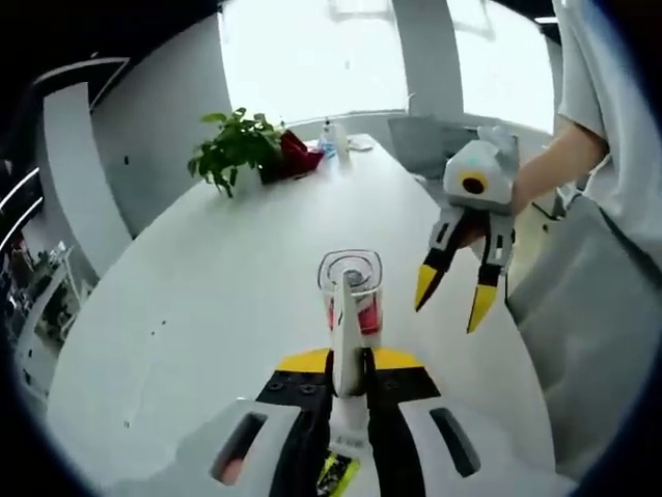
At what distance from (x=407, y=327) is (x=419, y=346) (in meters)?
0.033

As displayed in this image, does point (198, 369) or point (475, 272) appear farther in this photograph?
point (475, 272)

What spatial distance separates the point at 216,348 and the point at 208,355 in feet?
0.062

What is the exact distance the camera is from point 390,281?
0.341 metres

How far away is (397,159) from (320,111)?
1.080 m

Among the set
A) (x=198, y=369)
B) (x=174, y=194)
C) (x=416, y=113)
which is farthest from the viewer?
(x=174, y=194)

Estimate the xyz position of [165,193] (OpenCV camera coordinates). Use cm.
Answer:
(-212.8, -70.1, 217.3)

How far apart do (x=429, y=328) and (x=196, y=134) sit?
2.651 metres

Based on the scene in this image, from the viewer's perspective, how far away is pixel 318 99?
1.823 metres

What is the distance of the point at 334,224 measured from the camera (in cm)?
50.8

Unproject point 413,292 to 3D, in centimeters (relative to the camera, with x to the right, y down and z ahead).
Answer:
(12.6, 6.7, 31.6)

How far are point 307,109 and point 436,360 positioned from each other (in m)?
2.289

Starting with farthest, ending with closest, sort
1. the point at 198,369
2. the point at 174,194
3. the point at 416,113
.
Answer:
the point at 174,194 > the point at 416,113 > the point at 198,369

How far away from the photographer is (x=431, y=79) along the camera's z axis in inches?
62.86

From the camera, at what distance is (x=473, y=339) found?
0.228 m

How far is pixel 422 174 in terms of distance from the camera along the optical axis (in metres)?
1.464

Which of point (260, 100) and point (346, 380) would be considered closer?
point (346, 380)

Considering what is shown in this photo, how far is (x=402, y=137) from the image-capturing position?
4.294ft

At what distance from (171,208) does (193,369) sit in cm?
102.1

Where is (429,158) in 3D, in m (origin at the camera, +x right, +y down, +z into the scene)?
(0.712, -0.659, 1.396)

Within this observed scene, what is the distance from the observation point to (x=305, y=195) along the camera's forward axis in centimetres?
67.7

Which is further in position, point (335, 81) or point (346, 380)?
point (335, 81)

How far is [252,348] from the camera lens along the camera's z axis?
10.87 inches
